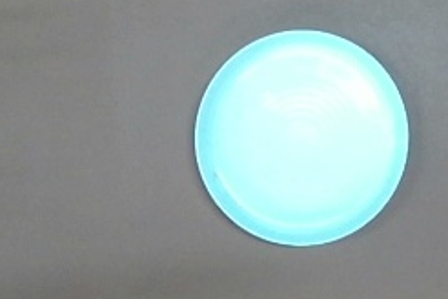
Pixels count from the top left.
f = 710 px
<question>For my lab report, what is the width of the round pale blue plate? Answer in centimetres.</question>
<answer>~18.6cm.</answer>
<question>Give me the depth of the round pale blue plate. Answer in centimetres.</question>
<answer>~62.6cm.</answer>
